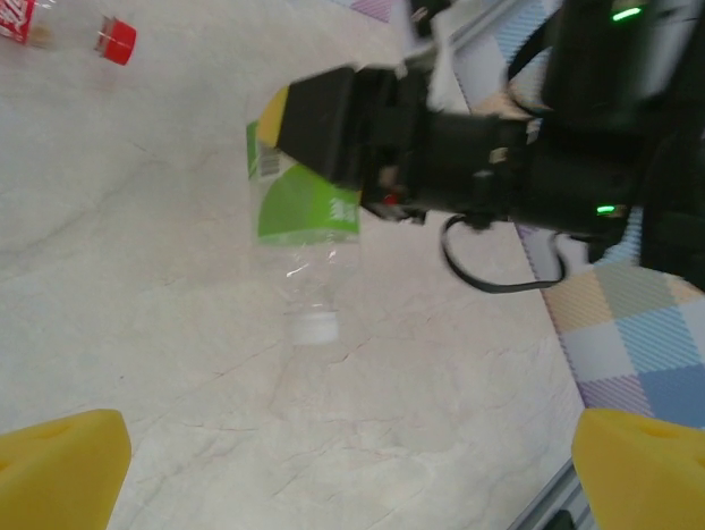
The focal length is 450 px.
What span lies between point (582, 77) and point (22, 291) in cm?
32.9

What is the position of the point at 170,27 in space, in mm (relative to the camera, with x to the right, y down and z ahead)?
(-174, -226, 418)

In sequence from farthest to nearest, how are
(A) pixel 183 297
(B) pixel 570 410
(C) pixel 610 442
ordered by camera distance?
(B) pixel 570 410
(A) pixel 183 297
(C) pixel 610 442

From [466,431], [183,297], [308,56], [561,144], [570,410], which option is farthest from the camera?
[570,410]

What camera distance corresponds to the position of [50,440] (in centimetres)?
7.4

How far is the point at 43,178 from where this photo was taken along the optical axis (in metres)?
0.30

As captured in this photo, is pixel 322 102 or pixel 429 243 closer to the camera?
pixel 322 102

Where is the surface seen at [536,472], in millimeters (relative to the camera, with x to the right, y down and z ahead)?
(232, 261, 559)

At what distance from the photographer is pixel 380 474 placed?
40.2cm

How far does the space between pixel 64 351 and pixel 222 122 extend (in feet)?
0.81

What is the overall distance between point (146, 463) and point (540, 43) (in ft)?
1.09

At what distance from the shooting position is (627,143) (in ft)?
0.67

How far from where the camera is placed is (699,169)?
0.616 ft

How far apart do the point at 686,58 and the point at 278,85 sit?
39.6cm

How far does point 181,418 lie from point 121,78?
0.28m

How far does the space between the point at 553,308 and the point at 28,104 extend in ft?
2.49

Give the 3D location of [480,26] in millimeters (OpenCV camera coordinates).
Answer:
(224, -419, 779)

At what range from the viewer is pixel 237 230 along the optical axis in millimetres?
391

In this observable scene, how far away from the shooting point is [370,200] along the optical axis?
24.4 centimetres

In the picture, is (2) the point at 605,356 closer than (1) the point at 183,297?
No

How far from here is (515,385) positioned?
0.59 meters

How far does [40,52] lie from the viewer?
0.33 meters

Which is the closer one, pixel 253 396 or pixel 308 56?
pixel 253 396
